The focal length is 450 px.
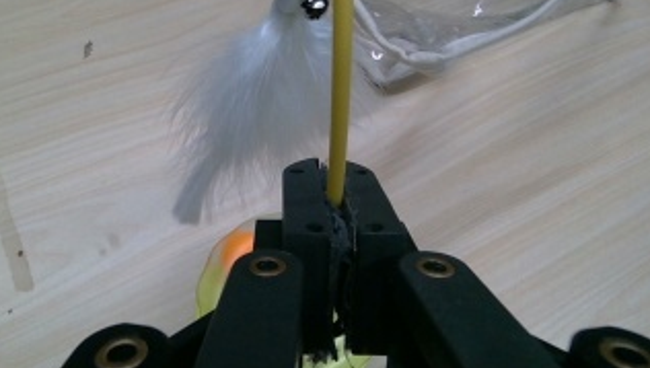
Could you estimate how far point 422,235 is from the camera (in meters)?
0.285

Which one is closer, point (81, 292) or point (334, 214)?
point (334, 214)

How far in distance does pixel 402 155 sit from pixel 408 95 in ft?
0.166

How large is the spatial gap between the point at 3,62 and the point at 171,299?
0.212 metres

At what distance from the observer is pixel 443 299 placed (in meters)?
0.068

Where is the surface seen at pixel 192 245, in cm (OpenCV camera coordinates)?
(-7.9, 3.7, 26.0)

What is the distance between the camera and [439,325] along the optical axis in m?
0.062

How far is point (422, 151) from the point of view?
31.2 centimetres

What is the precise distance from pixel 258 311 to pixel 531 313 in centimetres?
25.5

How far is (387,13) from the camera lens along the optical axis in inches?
14.00

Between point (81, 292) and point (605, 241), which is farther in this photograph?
point (605, 241)

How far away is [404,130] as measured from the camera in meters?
0.317

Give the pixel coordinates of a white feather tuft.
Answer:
(256, 103)

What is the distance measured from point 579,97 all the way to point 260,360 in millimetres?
369

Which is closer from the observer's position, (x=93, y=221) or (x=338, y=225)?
(x=338, y=225)

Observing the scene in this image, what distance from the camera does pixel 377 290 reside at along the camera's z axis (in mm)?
86

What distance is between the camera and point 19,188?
258mm

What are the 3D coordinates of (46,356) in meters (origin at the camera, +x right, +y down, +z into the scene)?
(-0.146, 0.091, 0.223)

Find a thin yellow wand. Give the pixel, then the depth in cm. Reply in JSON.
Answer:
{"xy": [342, 52], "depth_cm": 9.0}
